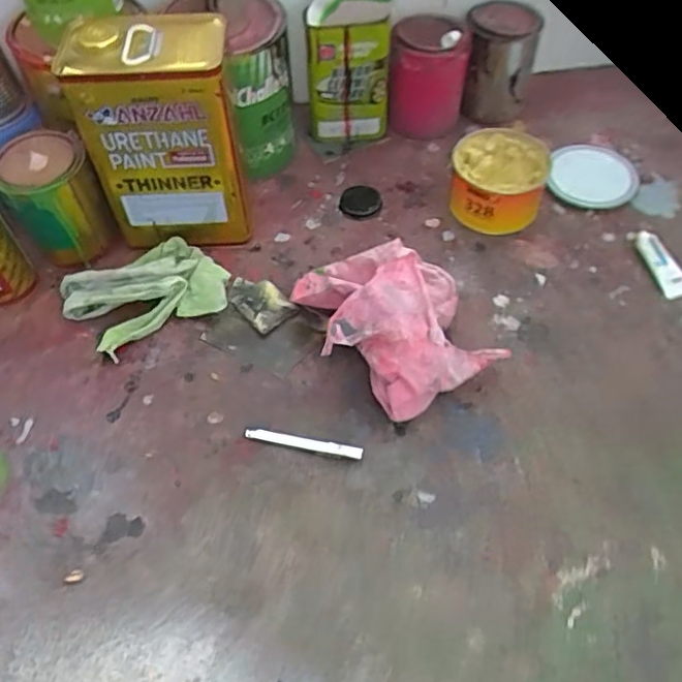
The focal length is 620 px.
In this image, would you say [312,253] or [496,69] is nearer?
[312,253]

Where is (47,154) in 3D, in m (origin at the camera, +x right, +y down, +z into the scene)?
(-0.349, -0.221, 0.735)

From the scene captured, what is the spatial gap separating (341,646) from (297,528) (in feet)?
0.37

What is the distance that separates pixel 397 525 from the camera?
1.964 ft

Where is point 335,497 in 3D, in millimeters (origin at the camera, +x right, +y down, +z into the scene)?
(-6, 156, 616)

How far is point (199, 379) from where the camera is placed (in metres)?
0.69

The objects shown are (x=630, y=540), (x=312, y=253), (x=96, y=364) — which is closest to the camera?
(x=630, y=540)

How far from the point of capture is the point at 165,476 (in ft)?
2.06

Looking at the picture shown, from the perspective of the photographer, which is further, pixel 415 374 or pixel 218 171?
pixel 218 171

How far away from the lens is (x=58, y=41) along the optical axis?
2.322 ft

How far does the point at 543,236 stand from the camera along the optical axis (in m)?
0.84

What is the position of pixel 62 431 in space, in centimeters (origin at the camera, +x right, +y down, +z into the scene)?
(-29.9, 9.7, 66.6)

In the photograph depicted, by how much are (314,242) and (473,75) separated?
0.38 m

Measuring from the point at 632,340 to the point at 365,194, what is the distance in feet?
1.30

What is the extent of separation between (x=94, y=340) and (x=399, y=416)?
37.1 cm

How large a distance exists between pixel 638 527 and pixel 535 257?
0.36 m

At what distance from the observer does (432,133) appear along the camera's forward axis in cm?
98.9

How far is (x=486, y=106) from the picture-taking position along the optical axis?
1.00 metres

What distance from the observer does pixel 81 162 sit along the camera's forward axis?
0.72m

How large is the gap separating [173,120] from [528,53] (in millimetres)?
549

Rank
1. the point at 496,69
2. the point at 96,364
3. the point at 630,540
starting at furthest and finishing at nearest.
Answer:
the point at 496,69 > the point at 96,364 > the point at 630,540

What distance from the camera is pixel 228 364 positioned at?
0.71 meters

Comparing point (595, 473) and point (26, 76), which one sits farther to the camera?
point (26, 76)
